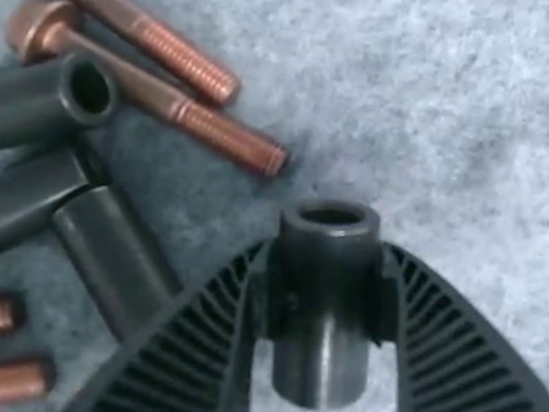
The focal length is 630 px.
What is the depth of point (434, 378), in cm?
9.0
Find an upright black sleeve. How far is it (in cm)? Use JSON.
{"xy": [325, 297], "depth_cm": 11.4}
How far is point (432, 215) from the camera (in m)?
0.151
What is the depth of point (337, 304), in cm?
11.5
